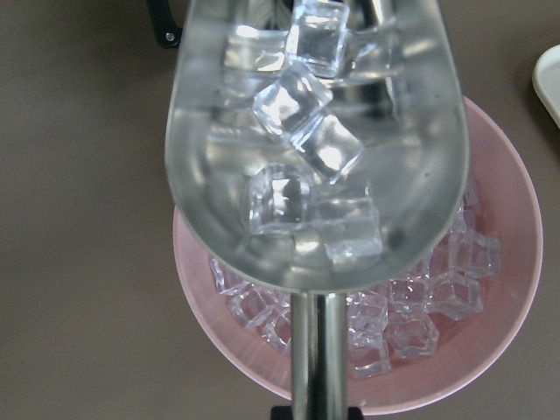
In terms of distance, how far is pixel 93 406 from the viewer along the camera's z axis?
0.952 ft

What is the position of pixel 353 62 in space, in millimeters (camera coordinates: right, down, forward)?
(26, -53, 147)

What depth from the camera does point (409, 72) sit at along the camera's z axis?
0.141 meters

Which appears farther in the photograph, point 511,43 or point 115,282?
point 511,43

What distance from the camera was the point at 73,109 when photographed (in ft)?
1.189

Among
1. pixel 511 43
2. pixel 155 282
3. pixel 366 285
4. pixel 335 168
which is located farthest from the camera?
pixel 511 43

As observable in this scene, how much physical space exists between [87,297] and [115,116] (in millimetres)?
157

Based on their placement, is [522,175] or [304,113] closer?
[304,113]

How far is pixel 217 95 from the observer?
0.480 feet

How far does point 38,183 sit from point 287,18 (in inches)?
11.54

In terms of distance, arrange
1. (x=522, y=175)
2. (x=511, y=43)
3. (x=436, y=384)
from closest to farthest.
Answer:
(x=436, y=384) → (x=522, y=175) → (x=511, y=43)

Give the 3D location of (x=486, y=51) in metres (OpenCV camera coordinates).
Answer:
(0.181, -0.139, 0.357)

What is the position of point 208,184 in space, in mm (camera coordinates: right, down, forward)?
(-24, -8, 137)

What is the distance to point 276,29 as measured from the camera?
0.145 metres

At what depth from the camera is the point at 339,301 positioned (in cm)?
12.3

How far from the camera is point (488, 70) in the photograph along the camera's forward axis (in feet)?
1.152

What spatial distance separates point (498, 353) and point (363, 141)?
0.133m

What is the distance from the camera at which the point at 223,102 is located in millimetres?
147

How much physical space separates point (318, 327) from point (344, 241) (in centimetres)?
2.8

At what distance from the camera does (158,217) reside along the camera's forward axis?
0.329 metres

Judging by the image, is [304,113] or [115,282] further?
[115,282]

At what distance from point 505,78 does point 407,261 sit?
303mm

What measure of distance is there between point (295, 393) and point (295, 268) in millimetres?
38
